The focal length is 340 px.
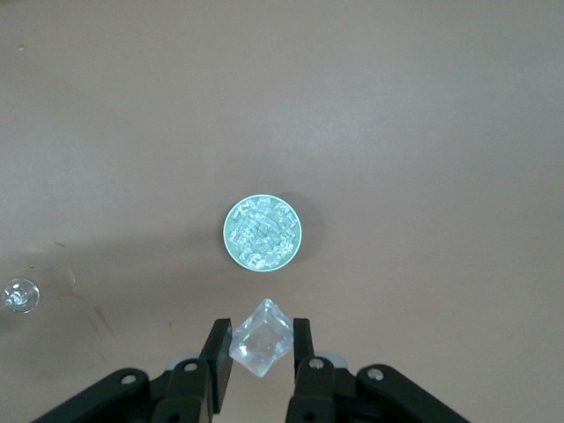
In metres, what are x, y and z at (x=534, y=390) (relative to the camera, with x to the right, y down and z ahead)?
(0.501, 0.356, 0.677)

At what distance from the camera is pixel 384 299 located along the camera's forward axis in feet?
2.146

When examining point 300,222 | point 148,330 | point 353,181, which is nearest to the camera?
point 300,222

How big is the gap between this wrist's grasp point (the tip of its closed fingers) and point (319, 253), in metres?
0.486

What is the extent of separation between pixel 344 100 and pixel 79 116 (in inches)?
18.87

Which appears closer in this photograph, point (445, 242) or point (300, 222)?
point (300, 222)

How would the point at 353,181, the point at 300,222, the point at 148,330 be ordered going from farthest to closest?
1. the point at 148,330
2. the point at 353,181
3. the point at 300,222

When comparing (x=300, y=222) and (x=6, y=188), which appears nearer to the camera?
(x=300, y=222)

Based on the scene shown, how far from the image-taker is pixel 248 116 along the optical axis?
2.008 ft

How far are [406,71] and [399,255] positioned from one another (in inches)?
13.07

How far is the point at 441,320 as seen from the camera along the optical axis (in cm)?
65.9

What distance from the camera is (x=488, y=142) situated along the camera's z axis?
0.613m

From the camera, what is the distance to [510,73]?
59.7cm

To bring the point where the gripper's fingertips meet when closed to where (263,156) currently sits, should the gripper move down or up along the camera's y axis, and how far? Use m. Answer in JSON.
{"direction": "up", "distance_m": 0.162}

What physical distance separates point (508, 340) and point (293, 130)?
23.04 inches

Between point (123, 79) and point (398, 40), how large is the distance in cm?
49.2

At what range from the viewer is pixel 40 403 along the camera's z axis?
68.9cm

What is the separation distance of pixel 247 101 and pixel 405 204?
34.4cm

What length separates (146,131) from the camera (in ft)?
2.025

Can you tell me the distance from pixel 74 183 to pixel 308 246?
1.485 feet

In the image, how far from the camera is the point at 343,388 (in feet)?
0.359

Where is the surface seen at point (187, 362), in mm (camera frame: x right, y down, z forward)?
(-33, 51, 116)

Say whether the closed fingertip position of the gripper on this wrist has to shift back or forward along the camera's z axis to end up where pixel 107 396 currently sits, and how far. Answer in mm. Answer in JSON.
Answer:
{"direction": "back", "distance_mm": 64}

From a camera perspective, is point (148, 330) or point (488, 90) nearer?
point (488, 90)

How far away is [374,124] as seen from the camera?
2.007 feet

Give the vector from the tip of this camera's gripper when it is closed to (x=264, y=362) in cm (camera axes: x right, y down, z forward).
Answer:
(0.1, 1.5, 0.6)

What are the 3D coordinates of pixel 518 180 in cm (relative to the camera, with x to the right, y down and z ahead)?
(43.2, -6.0, 62.2)
